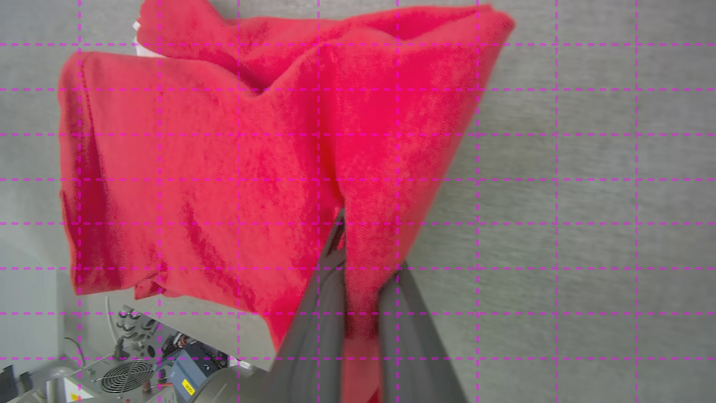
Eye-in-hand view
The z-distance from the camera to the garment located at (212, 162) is 13.8 cm.
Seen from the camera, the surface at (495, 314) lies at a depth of 13.0 cm.
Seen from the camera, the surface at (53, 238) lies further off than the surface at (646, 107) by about 15.4 cm.
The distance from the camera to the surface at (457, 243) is 13.0 cm.
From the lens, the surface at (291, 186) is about 12.4 cm away.
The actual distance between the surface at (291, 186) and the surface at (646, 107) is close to 14.9 cm.
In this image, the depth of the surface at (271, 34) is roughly 13.1 cm.
